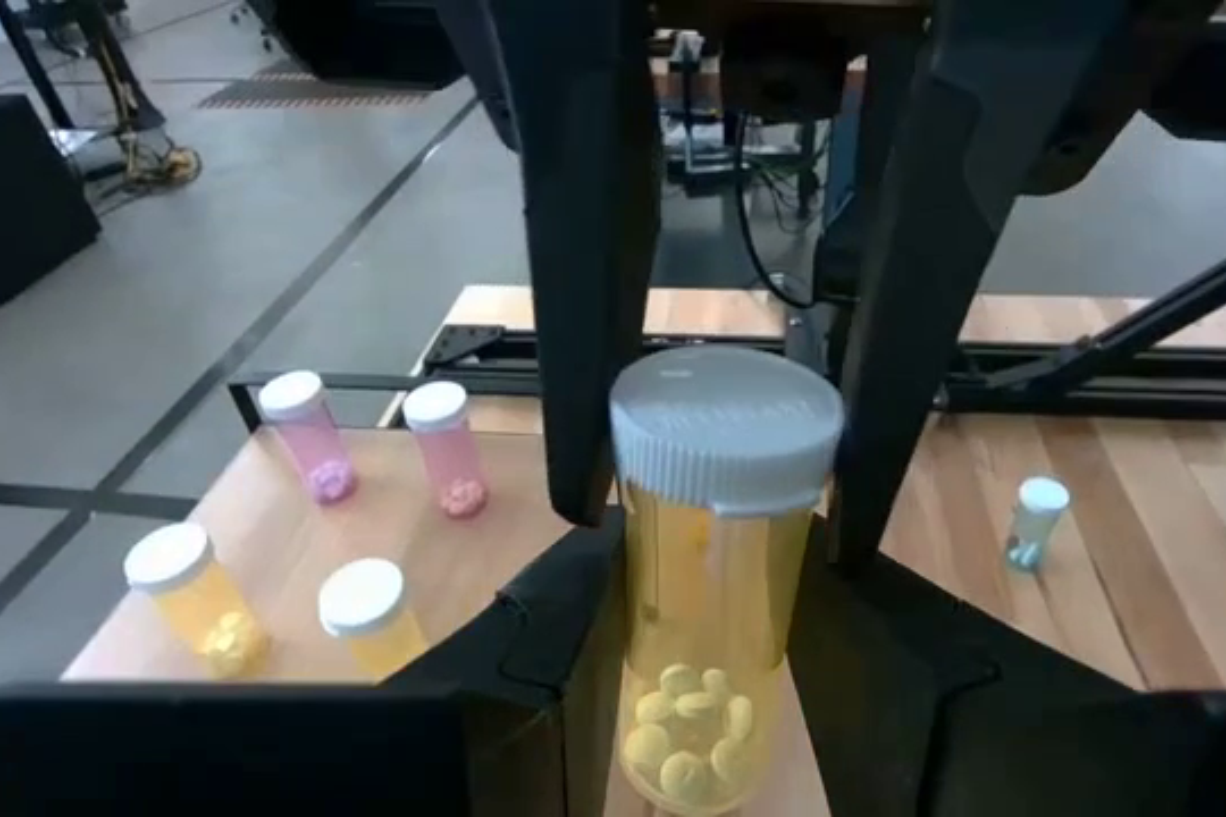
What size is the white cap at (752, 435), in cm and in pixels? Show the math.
Physical size ~ 2.6 cm
Opposite edges: (611, 404), (832, 453)
Size in the image = sqrt((832 - 611)**2 + (453 - 404)**2) = 226 px
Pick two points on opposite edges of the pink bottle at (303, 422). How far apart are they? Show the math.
Physical size ~ 6.4 cm
Opposite edges: (281, 377), (342, 499)
Size in the image = sqrt((342 - 281)**2 + (499 - 377)**2) = 136 px
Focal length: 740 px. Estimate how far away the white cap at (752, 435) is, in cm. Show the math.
Depth = focal length * physical size / size in the image = 740 * 2.6 / 226 = 8.5 cm
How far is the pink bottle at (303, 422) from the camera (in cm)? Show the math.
Depth = focal length * physical size / size in the image = 740 * 6.4 / 136 = 34.8 cm
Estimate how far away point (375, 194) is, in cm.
299.4
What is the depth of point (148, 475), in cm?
180.6
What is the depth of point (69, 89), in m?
3.55
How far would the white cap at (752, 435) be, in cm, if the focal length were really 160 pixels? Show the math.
Depth = focal length * physical size / size in the image = 160 * 2.6 / 226 = 1.8 cm
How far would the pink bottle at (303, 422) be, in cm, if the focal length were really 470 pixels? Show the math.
Depth = focal length * physical size / size in the image = 470 * 6.4 / 136 = 22.1 cm
